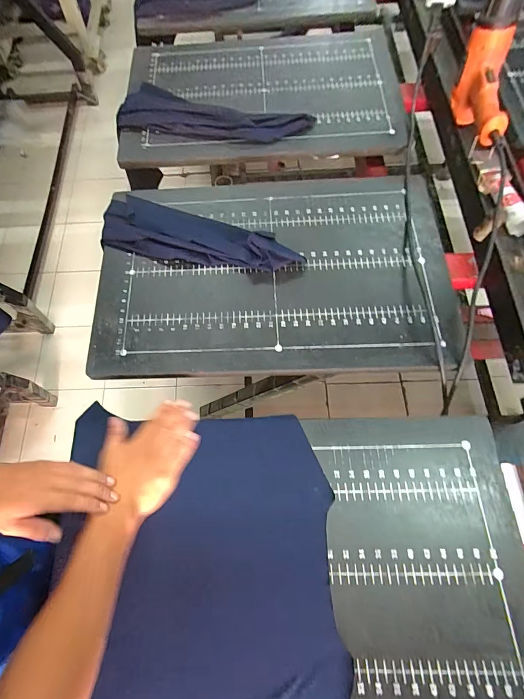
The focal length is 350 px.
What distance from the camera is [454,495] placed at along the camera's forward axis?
46.9 cm

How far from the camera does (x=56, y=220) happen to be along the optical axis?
1.96m

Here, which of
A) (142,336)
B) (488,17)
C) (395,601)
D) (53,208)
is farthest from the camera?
(53,208)

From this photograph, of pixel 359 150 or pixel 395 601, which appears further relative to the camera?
pixel 359 150

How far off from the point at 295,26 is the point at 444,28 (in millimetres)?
387

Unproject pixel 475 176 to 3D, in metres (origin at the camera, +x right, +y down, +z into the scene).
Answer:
(0.380, -0.301, 0.728)

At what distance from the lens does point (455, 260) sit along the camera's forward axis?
2.213ft

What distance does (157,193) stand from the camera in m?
0.73

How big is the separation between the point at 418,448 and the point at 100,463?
0.44 metres

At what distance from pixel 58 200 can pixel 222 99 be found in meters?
1.57

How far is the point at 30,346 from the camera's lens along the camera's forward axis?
5.237 feet

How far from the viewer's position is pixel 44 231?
1957 mm

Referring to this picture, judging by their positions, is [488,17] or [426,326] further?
[488,17]

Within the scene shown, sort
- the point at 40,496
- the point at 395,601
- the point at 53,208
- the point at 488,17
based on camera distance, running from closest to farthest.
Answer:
the point at 40,496 < the point at 395,601 < the point at 488,17 < the point at 53,208

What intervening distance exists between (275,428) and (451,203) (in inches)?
78.29

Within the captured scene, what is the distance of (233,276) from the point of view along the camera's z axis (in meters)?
0.64

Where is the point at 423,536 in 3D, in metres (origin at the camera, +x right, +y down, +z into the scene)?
(0.204, 0.244, 0.441)

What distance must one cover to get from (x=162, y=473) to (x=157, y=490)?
23 millimetres

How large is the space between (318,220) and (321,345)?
25.9 cm

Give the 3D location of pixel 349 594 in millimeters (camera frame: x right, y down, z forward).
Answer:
(106, 305, 407)

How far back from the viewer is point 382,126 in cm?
82.7

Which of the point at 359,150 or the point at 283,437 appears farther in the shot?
the point at 359,150

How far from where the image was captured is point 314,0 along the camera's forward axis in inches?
41.85
